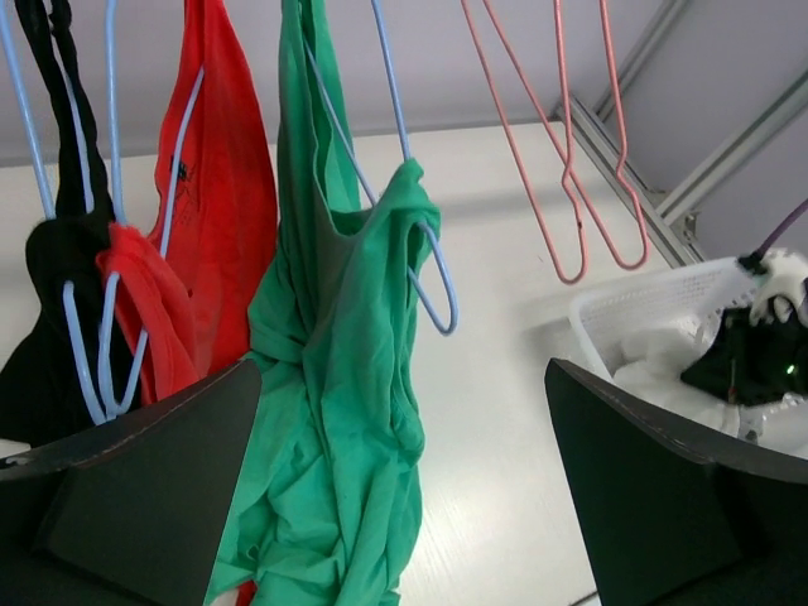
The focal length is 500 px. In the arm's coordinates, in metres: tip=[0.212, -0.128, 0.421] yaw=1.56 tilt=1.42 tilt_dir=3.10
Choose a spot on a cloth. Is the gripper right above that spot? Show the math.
Cloth: pixel (323, 520)
Going straight down, the gripper lands at: (326, 521)
Error right in the picture ~ -0.003 m
Error up in the picture ~ 0.000 m
Picture right, in the arm's axes = (cos(yaw), sin(yaw)) = (cos(1.56), sin(1.56)) = (0.011, 1.000)
Picture up, in the arm's axes = (-sin(yaw), cos(yaw)) = (-1.000, 0.011)
Move = error right * picture right + error up * picture up = -0.003 * (0.011, 1.000) + 0.000 * (-1.000, 0.011) = (0.000, -0.003) m
Goal = tip + move = (0.212, -0.128) + (0.000, -0.003) = (0.212, -0.131) m
Distance to move = sqrt(0.000**2 + (-0.003)**2) = 0.003 m
Lined up (within 0.02 m)? 0.003 < 0.02, so yes
